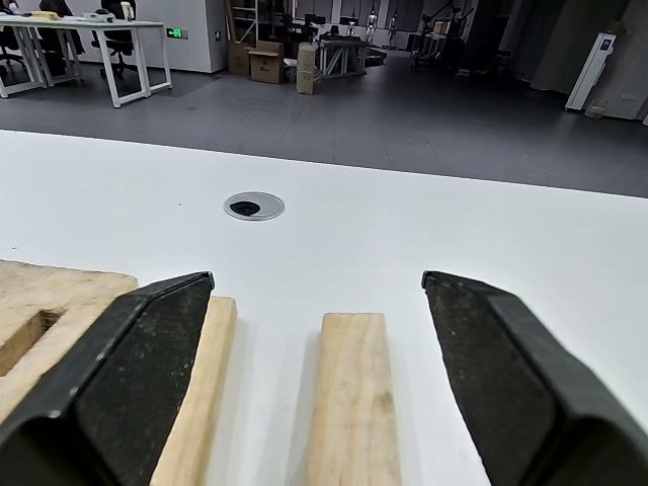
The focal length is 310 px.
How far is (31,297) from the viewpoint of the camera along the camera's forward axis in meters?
0.157

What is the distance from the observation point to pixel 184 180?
34.3 cm

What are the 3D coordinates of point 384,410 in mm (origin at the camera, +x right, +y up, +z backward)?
(27, -63, -131)

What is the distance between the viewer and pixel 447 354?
0.086 meters

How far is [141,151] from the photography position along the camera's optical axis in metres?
0.393

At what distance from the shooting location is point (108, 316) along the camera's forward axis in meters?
0.063

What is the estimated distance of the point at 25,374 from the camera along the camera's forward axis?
0.126 metres

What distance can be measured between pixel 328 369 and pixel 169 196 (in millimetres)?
259

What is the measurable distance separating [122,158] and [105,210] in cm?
12.2

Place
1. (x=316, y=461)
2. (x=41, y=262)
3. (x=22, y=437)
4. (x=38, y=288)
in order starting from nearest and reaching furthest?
(x=22, y=437) → (x=316, y=461) → (x=38, y=288) → (x=41, y=262)

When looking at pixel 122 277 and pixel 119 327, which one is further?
pixel 122 277

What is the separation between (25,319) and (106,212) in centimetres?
16.6

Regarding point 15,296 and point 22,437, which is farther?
point 15,296

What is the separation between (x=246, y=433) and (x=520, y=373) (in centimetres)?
13.0

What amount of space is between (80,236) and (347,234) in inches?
8.90

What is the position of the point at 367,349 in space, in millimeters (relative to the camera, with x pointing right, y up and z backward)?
(24, -44, -155)

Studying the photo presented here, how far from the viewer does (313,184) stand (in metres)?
0.357

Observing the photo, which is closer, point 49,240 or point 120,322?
point 120,322

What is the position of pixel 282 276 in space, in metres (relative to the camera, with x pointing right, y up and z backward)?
(-0.028, -0.011, -0.234)

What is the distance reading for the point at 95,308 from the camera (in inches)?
6.09

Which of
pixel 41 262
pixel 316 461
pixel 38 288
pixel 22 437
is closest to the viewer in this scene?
pixel 22 437

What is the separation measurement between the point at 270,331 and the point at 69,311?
10.3 cm

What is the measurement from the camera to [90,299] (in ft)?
0.522
